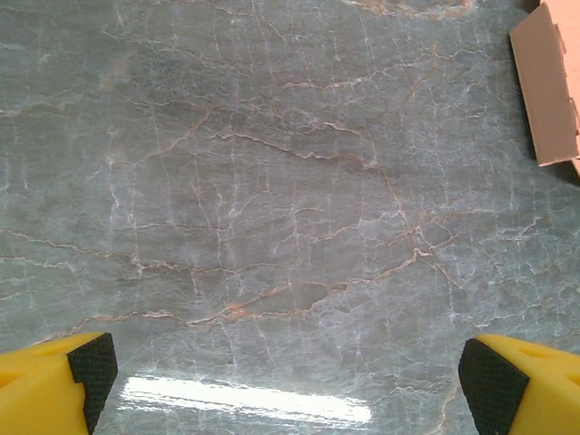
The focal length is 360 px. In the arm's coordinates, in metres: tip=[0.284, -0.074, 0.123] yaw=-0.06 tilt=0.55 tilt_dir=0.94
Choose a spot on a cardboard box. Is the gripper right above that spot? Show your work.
Cardboard box: pixel (553, 82)
Where the gripper would land: (228, 280)
Offset right in the image ≈ 0.211 m
Offset up in the image ≈ 0.124 m
Image right, in the arm's axes = (cos(yaw), sin(yaw)) = (cos(-0.06), sin(-0.06)) = (0.998, -0.060)
Image up, in the arm's axes = (-sin(yaw), cos(yaw)) = (0.060, 0.998)
Move = offset right × image right + offset up × image up = 0.211 × (0.998, -0.060) + 0.124 × (0.060, 0.998) = (0.218, 0.111) m
Target = tip + move = (0.284, -0.074) + (0.218, 0.111) = (0.502, 0.037) m
Length of the move = √(0.218² + 0.111²) = 0.245 m
Lined up (within 0.02 m)? 0.245 ≥ 0.02, so no
